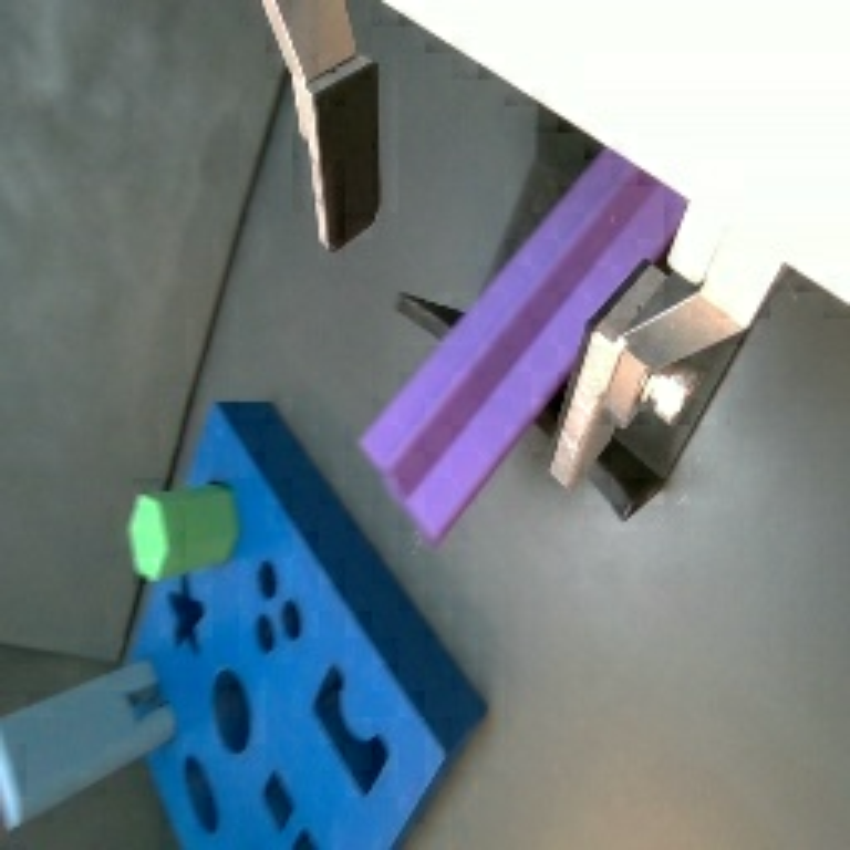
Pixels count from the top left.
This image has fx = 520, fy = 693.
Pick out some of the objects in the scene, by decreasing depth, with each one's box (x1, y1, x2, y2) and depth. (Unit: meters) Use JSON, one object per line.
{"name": "blue shape sorting board", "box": [133, 402, 485, 850], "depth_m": 0.308}
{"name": "green hexagonal peg", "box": [129, 485, 239, 581], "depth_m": 0.306}

